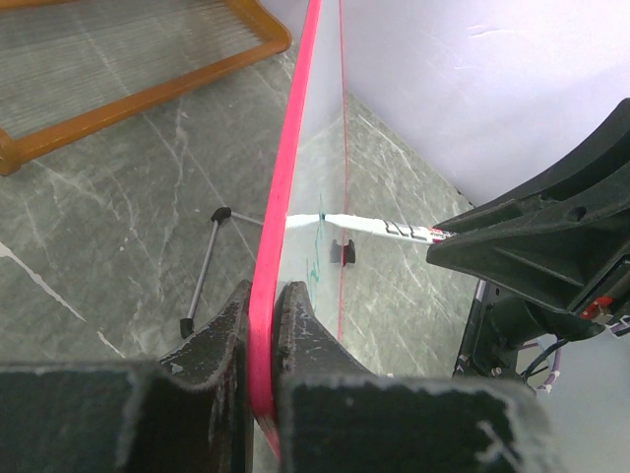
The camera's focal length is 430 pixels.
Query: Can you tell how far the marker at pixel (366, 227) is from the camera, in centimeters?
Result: Roughly 25 centimeters from the viewpoint.
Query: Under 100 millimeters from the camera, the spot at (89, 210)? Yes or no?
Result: no
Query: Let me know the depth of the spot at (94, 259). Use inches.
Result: That's 14 inches.
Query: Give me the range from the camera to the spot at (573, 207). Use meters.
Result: It's roughly 0.21 meters from the lens.
